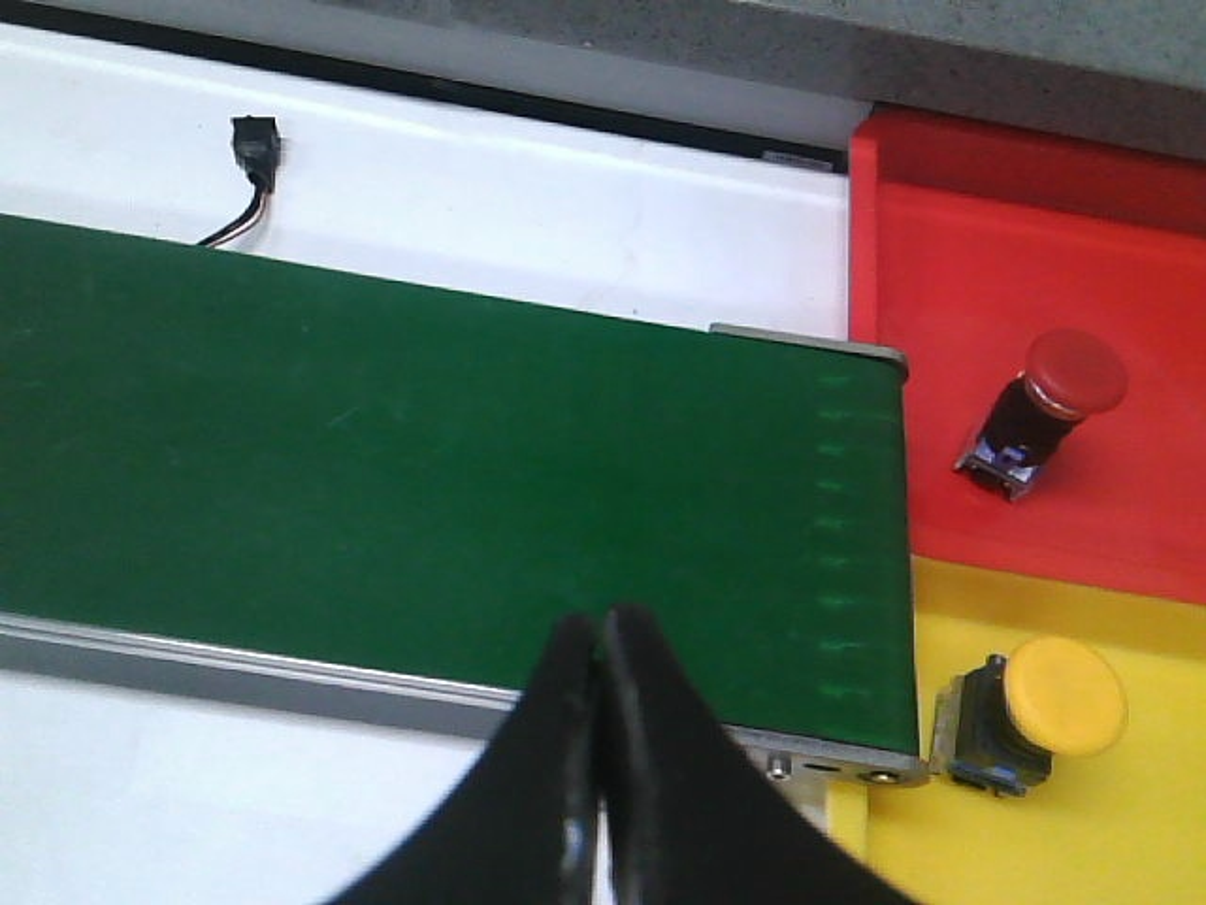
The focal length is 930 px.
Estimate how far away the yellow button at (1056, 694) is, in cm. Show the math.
Actual size ≈ 3.7 cm
Edge pixels: (1005, 694), (1124, 694)
Size in pixels = 1124 − 1005 = 119 px
Depth = focal length × actual size ÷ size in pixels = 930 × 3.7 ÷ 119 = 28.9 cm
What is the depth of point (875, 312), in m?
0.419
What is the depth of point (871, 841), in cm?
33.6
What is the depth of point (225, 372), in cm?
32.9
